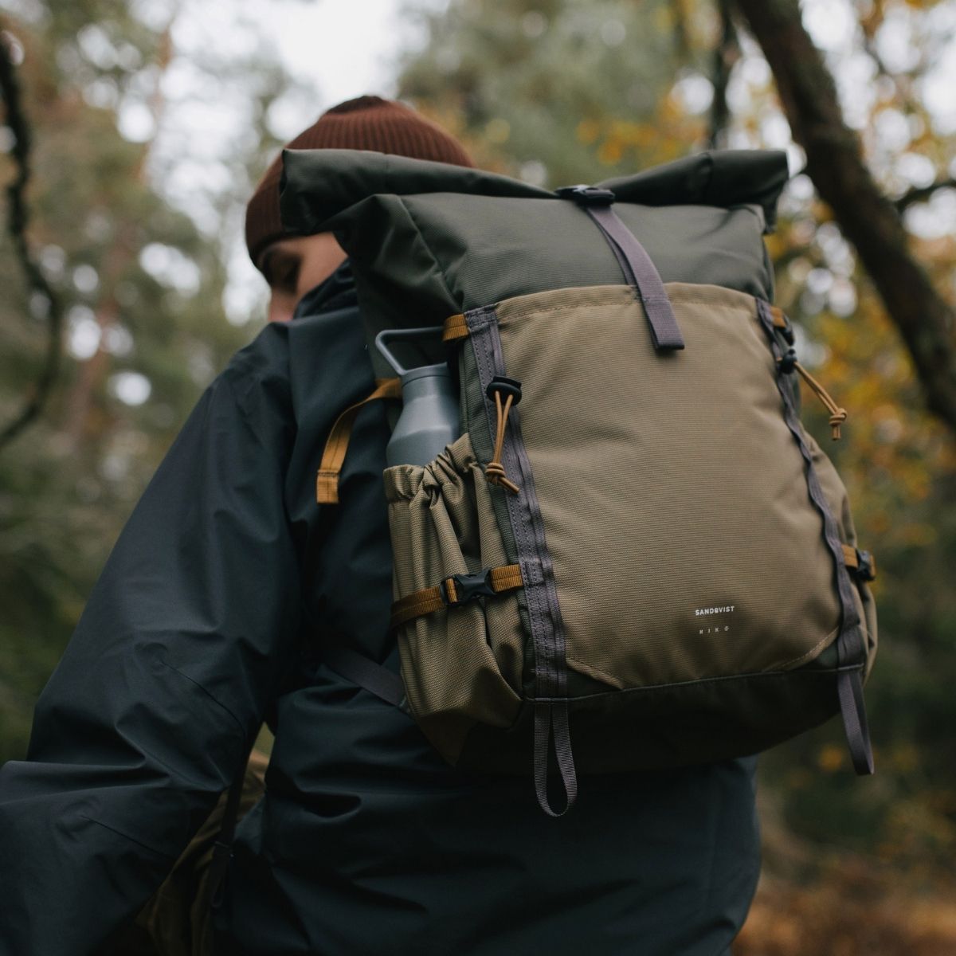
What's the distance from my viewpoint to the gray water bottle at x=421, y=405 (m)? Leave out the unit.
1.123

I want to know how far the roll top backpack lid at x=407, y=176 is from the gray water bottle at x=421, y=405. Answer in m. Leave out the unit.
0.179

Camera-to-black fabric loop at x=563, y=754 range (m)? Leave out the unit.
1.039

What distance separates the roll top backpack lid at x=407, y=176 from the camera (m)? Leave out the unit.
1.166

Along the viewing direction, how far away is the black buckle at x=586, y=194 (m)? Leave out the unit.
1.195

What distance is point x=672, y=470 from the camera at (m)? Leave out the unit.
1.082

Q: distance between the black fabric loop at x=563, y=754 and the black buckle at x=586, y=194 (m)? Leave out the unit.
0.432

